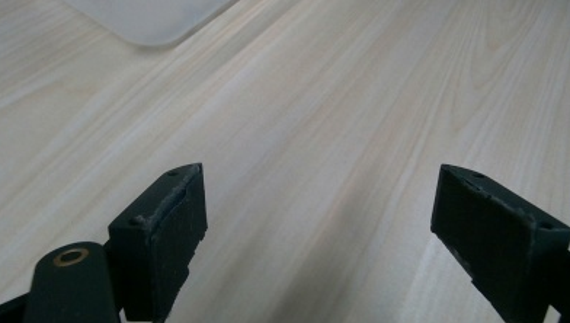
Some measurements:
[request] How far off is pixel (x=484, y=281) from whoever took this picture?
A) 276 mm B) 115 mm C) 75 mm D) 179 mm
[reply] C) 75 mm
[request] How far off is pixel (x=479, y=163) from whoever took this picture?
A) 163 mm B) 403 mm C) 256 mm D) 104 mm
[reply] A) 163 mm
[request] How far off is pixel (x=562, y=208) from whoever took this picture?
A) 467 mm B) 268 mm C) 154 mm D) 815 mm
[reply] C) 154 mm
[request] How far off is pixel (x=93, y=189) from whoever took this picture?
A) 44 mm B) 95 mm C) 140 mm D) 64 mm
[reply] C) 140 mm
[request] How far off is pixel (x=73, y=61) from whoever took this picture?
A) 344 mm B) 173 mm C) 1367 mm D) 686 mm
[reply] B) 173 mm
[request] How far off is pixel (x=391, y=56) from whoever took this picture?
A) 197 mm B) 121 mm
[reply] A) 197 mm
